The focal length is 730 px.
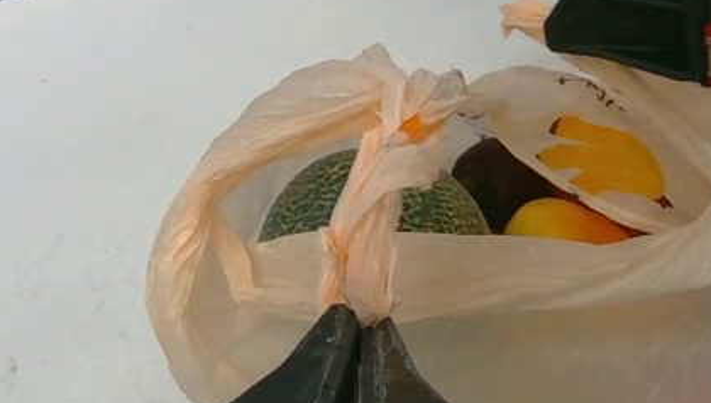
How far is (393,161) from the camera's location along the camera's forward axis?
156mm

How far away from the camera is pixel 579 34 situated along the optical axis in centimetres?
27.3

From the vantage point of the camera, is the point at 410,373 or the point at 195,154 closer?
the point at 410,373

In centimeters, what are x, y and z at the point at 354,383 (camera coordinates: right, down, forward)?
(0.0, 2.8, 11.0)

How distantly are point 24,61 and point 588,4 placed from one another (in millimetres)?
423

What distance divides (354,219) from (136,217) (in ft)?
1.167

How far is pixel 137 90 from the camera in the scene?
1.697 ft

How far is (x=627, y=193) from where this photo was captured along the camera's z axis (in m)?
0.269

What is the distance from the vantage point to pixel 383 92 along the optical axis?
0.168m

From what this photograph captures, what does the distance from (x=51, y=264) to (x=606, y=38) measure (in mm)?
358

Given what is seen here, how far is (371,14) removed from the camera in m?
0.526

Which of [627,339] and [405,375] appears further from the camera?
[627,339]

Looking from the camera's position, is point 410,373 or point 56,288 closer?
point 410,373

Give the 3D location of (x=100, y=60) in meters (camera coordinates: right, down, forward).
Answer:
(-0.180, -0.100, 0.533)

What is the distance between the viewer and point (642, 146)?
0.897ft

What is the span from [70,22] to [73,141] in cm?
10.3

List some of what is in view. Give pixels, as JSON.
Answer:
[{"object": "fake fruits", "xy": [561, 220]}]

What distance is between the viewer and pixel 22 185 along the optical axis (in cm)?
49.3
